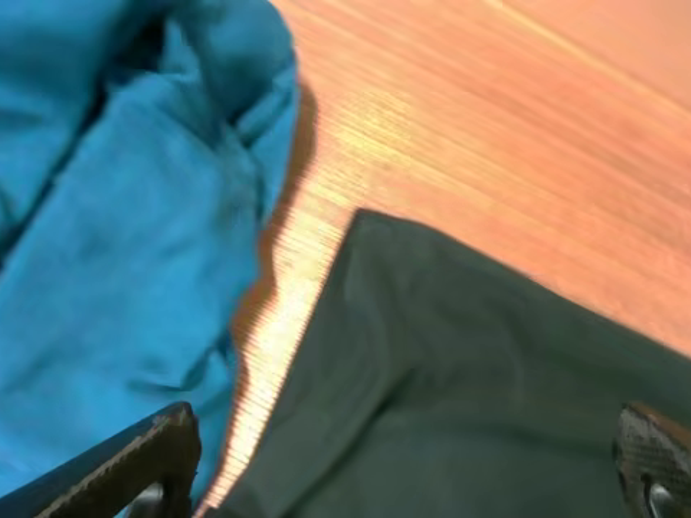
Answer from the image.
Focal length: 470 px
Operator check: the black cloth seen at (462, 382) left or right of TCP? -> Right
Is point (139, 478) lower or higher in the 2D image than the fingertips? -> Lower
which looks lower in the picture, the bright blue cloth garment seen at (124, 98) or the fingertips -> The fingertips
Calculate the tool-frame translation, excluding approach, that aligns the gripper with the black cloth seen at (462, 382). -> Right: 1.2 inches, then down: 4.1 inches
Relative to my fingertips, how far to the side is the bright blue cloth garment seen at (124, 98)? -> Left: 4.9 inches
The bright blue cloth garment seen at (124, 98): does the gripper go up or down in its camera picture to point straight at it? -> Up
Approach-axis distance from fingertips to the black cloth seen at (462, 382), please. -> Approximately 5.3 inches
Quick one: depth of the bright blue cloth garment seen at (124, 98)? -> Approximately 8.0 inches
